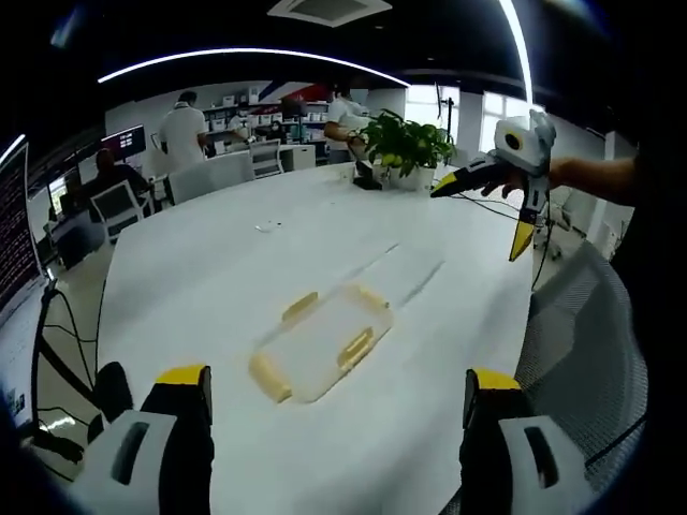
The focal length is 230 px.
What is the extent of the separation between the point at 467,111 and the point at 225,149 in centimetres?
603.0

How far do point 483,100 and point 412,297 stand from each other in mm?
6278

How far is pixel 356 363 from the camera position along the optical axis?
250 mm

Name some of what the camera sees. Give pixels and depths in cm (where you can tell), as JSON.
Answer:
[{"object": "white table", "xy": [225, 279], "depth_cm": 37.6}, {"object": "clear plastic food container", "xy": [319, 343]}, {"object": "grey mesh chair", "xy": [585, 354]}, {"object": "potted plant", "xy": [403, 150], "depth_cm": 75.6}]

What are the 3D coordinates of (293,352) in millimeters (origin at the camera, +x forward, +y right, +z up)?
(260, -57, -107)

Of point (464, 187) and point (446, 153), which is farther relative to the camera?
point (446, 153)

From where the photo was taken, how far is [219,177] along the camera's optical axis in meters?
0.945

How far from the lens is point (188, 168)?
0.827 m

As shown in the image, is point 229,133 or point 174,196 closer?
point 174,196

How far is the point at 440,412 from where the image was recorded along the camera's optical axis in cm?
19.0

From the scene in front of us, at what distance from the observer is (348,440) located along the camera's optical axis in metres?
0.172

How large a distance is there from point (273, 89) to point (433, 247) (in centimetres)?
658.0

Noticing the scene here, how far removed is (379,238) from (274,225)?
10.53 inches

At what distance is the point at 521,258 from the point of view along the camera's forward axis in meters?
0.457

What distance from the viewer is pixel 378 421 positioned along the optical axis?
189 millimetres

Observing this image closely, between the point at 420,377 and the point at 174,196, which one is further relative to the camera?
the point at 174,196

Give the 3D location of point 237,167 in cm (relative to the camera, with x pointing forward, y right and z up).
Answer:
(100.3, -52.5, 49.7)

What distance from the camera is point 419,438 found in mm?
168
